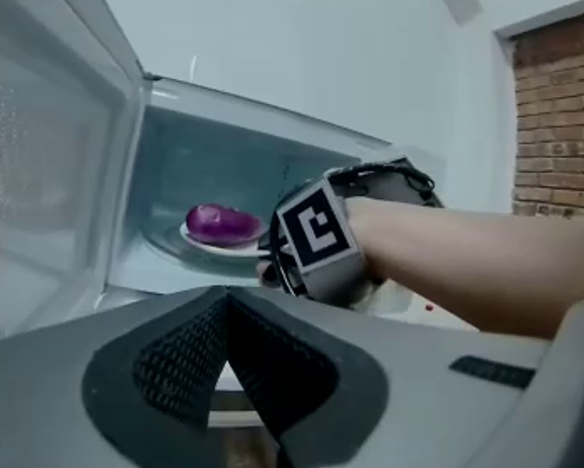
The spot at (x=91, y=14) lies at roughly 0.076 metres from the camera.
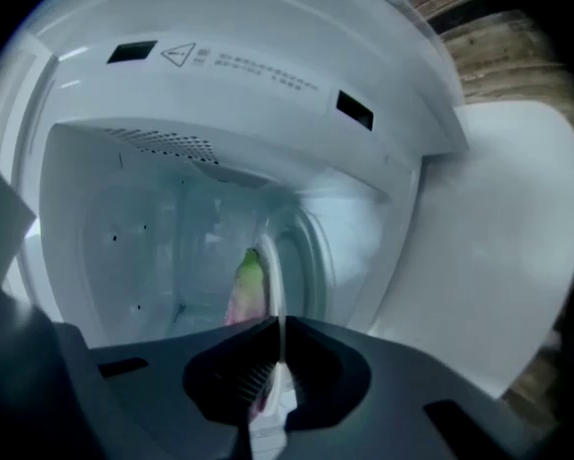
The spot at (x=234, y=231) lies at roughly 0.270 metres from the camera.
